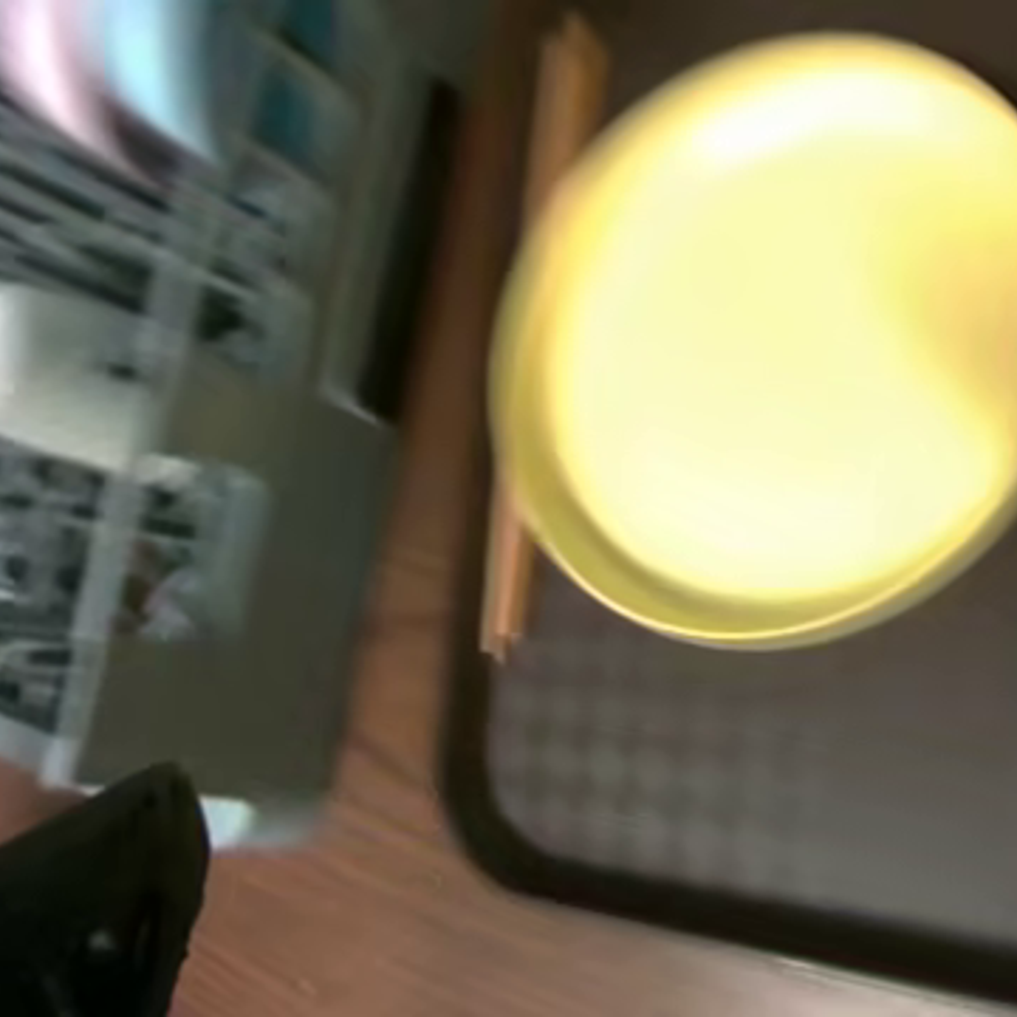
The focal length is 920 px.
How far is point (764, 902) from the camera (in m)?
0.259
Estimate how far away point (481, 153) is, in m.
0.387
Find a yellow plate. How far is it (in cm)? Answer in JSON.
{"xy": [795, 326], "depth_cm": 29.3}
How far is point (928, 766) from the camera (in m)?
0.245
